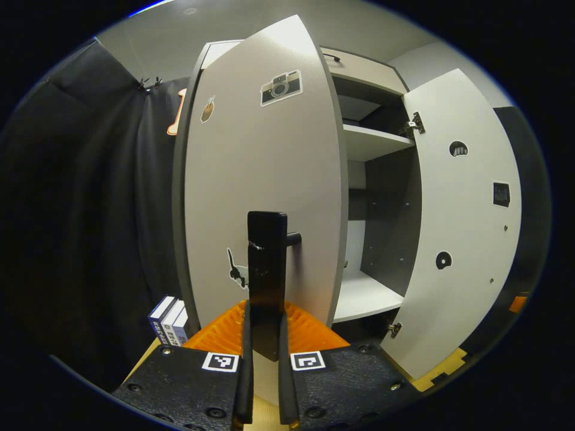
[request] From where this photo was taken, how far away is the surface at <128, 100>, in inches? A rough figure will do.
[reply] 6 in
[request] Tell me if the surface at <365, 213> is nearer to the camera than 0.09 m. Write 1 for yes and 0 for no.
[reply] 0
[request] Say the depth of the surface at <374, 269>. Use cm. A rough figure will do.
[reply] 18 cm
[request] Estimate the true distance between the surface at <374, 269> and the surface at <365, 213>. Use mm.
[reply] 68 mm
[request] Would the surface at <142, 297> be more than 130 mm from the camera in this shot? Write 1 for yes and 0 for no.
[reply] 1
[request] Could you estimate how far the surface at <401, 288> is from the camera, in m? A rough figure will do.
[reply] 0.13 m
